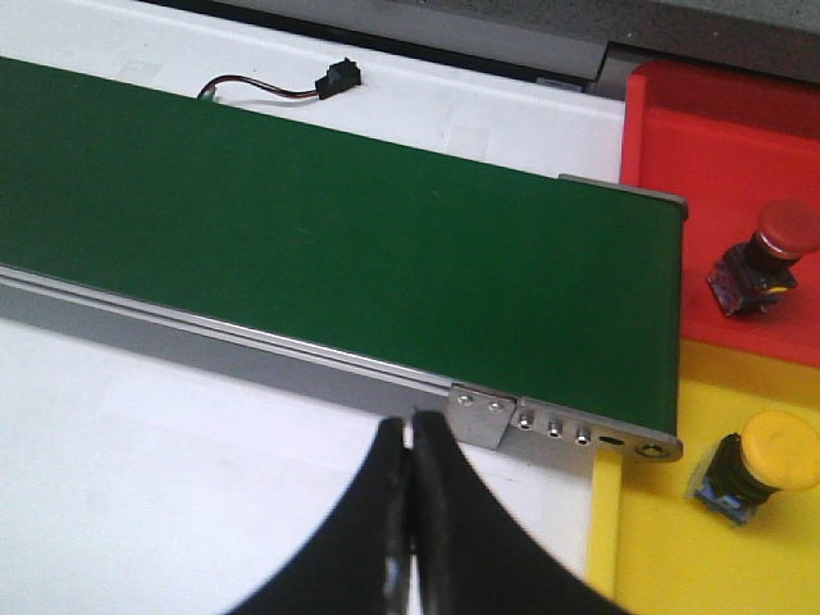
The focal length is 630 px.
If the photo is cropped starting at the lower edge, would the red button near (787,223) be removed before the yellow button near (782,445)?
No.
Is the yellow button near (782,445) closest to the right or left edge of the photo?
Right.
